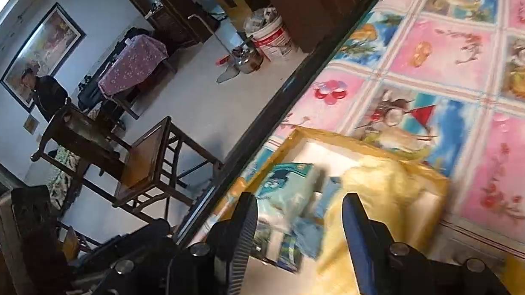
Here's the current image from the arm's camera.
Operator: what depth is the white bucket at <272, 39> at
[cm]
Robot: 181.9 centimetres, roughly.
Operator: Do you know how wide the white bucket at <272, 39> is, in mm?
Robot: About 242 millimetres across.
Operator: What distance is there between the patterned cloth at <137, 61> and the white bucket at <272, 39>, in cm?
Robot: Close to 222.8 centimetres.
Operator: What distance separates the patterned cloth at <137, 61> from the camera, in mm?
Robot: 2895 millimetres or so.
